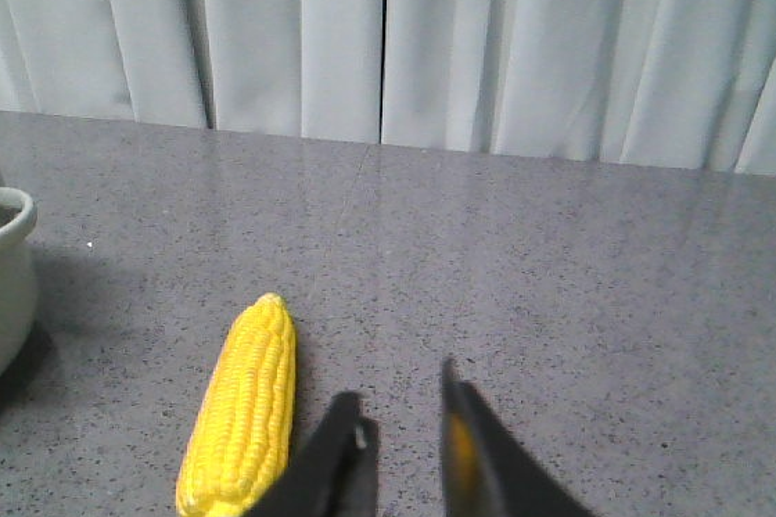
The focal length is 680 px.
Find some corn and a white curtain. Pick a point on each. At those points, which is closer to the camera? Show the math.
Corn: at (243, 413), depth ≈ 34.4 cm
White curtain: at (398, 32), depth ≈ 70.4 cm
Depths: 34.4 < 70.4
Closer: corn
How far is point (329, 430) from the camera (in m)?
0.10
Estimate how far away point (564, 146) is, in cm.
75.4
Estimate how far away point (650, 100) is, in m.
0.72
